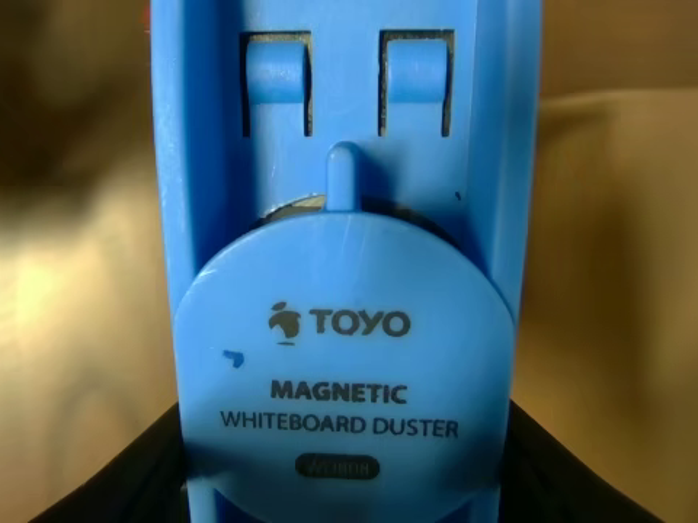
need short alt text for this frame Blue Toyo magnetic whiteboard duster seen up close against a blurred brown background.
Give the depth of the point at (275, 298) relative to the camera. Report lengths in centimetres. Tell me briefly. The point at (275, 298) sits about 6.6 cm away.
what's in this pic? A close-up of a blue Toyo magnetic whiteboard duster, with a blurry brown background behind it.
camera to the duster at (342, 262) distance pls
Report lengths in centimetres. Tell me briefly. Roughly 6.4 cm from the viewpoint.
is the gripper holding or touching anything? It looks to be holding the blue whiteboard duster, with dark gripper parts visible on both sides near the bottom.
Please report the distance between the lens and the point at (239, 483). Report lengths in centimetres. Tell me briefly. Approximately 7.4 cm.
